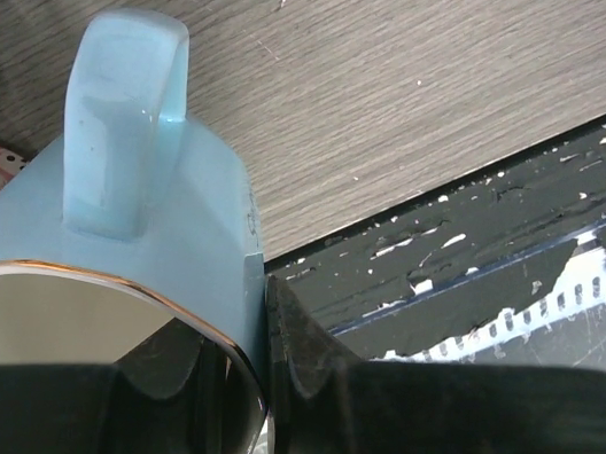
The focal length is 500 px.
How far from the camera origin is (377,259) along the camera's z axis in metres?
0.283

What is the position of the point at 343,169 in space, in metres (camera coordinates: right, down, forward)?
(0.019, -0.029, 0.248)

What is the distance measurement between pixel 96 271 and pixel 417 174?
0.199m

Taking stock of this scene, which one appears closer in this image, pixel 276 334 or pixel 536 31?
pixel 276 334

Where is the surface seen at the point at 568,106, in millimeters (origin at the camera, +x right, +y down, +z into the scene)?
(128, -59, 255)

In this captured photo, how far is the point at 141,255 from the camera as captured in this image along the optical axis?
0.094 metres

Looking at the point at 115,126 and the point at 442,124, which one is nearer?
the point at 115,126

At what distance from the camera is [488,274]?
0.303 meters

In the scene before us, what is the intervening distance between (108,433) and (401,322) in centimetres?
28.5

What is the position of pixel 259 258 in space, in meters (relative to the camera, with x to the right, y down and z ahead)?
(-0.012, 0.009, 0.138)

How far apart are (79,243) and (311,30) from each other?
15.5 centimetres

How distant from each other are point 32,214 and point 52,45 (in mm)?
128

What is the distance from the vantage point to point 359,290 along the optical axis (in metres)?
0.292

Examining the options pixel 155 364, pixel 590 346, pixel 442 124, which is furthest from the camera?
pixel 590 346

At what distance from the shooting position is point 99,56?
8.1 centimetres

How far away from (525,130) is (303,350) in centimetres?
21.3

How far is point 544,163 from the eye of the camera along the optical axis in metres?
0.270

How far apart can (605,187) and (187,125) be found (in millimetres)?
243

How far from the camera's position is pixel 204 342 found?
0.092 meters

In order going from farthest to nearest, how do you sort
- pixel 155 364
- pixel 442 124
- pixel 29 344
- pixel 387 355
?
pixel 387 355, pixel 442 124, pixel 29 344, pixel 155 364

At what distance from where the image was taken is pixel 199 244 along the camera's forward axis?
0.107 m

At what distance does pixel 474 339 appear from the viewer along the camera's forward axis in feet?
1.088

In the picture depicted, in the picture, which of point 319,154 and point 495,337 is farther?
point 495,337
